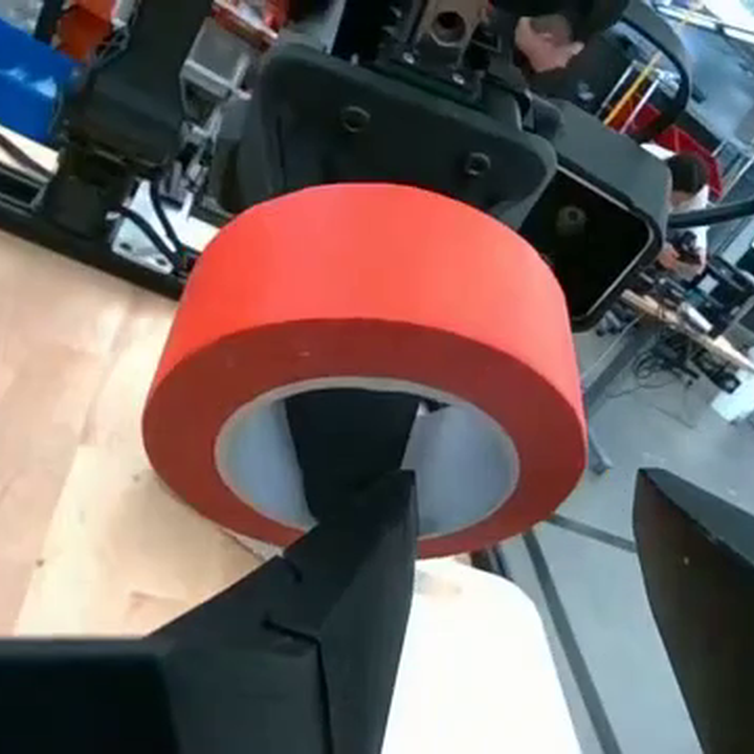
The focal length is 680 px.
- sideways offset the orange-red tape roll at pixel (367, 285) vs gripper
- Left 2.2 centimeters.
